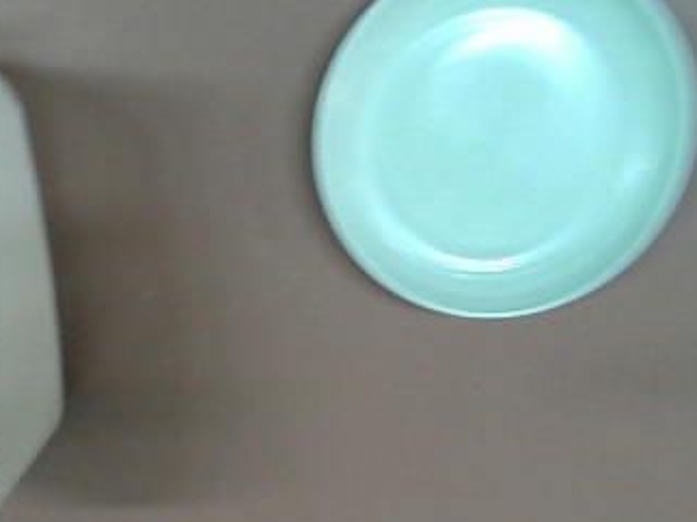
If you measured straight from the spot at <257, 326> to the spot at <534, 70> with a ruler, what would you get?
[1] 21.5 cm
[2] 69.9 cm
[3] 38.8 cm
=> 1
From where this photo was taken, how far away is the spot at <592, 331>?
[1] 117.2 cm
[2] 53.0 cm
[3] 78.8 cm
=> 2
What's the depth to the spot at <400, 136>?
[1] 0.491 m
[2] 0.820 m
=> 1
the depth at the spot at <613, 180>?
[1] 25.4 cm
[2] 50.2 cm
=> 2
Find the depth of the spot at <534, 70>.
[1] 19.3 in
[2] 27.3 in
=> 1
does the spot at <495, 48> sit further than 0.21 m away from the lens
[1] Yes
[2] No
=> 1
